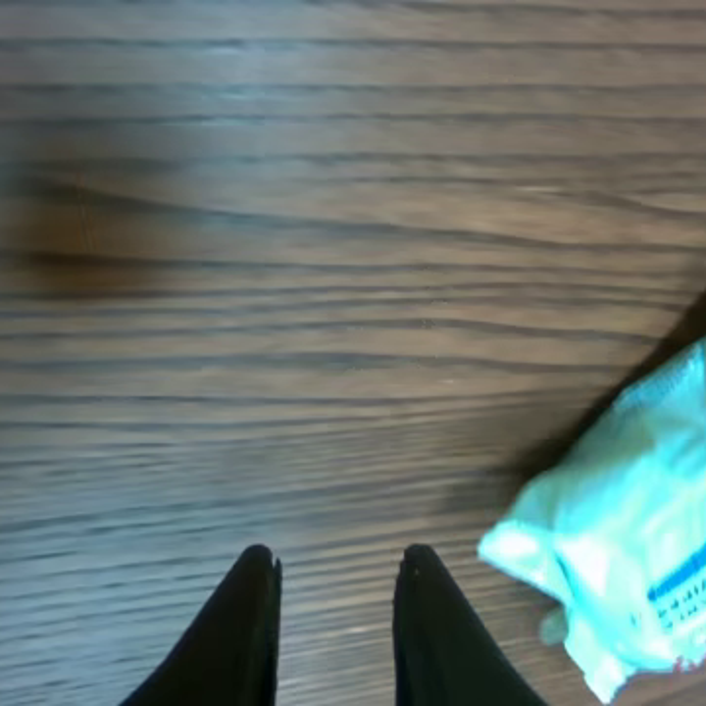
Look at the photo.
Check: the teal packet lies to the left of the end effector?
No

Still short of the teal packet after the jaws advance 0.12 m straight ahead?
No

